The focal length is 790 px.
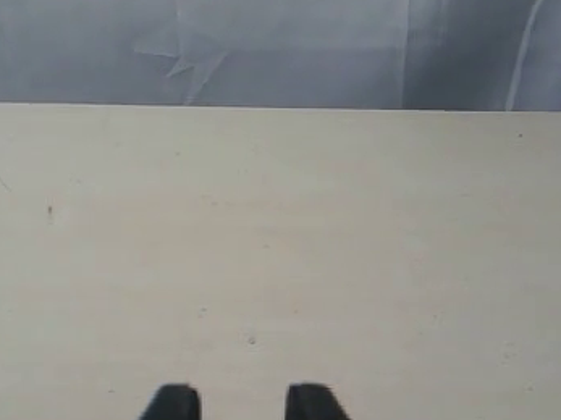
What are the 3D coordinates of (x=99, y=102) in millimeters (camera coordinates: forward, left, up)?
(807, 184, 109)

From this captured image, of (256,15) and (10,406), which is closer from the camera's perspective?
(10,406)

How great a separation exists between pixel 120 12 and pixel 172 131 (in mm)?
184

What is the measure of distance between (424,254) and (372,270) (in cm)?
4.1

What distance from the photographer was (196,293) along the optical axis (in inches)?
18.00

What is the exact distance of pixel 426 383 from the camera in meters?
0.41

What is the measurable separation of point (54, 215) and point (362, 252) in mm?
203

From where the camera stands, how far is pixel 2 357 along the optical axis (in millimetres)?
398

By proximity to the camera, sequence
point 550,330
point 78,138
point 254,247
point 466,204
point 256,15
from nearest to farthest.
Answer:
point 550,330, point 254,247, point 466,204, point 78,138, point 256,15

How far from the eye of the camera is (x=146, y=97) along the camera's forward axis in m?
0.81

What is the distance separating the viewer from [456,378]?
16.09 inches

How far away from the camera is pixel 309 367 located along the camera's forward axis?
40.8 cm

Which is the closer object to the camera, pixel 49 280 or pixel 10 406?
pixel 10 406

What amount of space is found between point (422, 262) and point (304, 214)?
0.09 meters

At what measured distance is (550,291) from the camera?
1.587ft

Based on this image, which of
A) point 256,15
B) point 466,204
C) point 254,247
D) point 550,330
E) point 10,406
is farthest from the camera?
point 256,15

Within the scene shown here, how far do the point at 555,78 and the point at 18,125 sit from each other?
52.1cm

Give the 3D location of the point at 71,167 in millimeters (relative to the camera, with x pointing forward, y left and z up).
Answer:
(582, 154, 32)

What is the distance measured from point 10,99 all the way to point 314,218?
1.350 feet

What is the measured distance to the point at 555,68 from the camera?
81.2 centimetres

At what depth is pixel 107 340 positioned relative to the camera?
1.361 feet

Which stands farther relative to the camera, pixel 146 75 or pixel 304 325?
pixel 146 75

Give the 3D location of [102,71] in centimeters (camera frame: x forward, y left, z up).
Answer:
(79.1, 17.7, 13.8)
